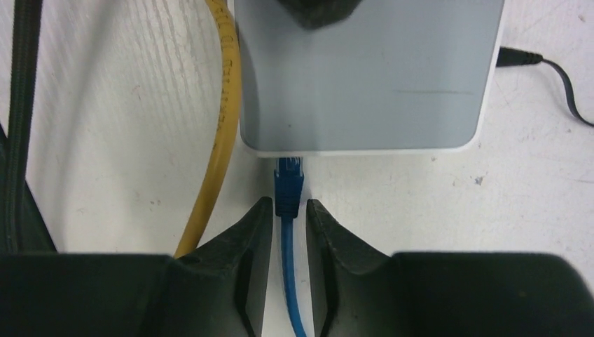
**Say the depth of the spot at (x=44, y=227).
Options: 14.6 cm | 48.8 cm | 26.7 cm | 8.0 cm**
14.6 cm

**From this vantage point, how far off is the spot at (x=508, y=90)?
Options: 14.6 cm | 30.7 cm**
14.6 cm

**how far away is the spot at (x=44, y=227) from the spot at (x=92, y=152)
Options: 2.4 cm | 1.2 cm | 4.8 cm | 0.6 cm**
4.8 cm

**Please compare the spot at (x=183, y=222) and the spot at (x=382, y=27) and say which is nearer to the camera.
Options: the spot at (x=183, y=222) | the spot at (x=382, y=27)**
the spot at (x=382, y=27)

